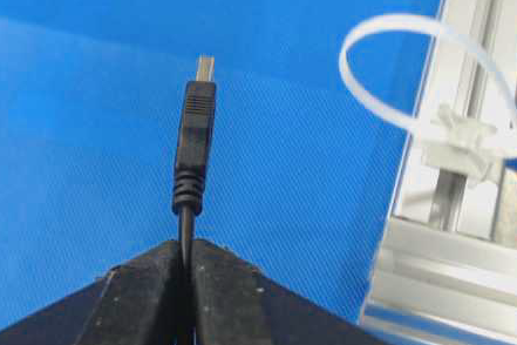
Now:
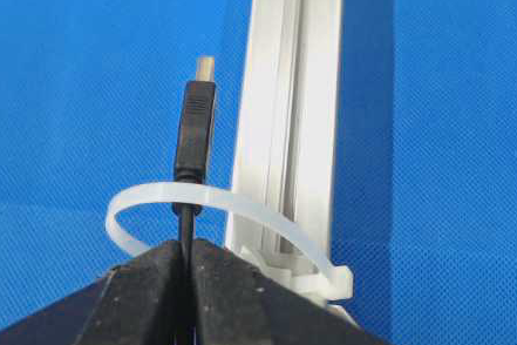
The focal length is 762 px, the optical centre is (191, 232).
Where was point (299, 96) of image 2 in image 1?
[497, 1]
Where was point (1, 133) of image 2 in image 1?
[223, 12]
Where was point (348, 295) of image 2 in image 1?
out of view
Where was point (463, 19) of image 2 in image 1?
out of view
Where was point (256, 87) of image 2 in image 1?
out of view
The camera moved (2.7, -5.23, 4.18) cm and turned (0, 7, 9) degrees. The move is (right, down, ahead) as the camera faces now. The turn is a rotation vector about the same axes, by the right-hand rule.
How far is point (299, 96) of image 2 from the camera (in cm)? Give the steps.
Same point in image 1: (497, 1)
Lens distortion: small
Corrected for the turn = (497, 1) rotated by (0, -7, -9) degrees = (356, -27)
Parallax in y = -27 - 96 = -123 px
Pixels from centre = -27 - 232 = -259 px
Depth = (focal length · move down - pixels from centre · move ahead) / parallax = (762 · (-5.23) - (-259) · 4.18) / (-123) = (-3985.26 - (-1082.62)) / (-123) = -2902.64 / (-123) = 23.6 cm
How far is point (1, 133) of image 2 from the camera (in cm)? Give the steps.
Same point in image 1: (223, 12)
Lens distortion: small
Corrected for the turn = (223, 12) rotated by (0, -7, -9) degrees = (95, 16)
Parallax in y = 16 - 133 = -117 px
Pixels from centre = 16 - 232 = -216 px
Depth = (focal length · move down - pixels from centre · move ahead) / parallax = (762 · (-5.23) - (-216) · 4.18) / (-117) = (-3985.26 - (-902.88)) / (-117) = -3082.38 / (-117) = 26.3 cm
